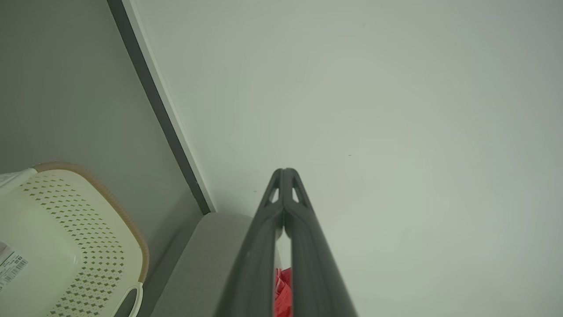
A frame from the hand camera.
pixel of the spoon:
Can't see any spoon.
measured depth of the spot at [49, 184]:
11.2 in.
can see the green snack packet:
No.
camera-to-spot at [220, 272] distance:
22.4 in.
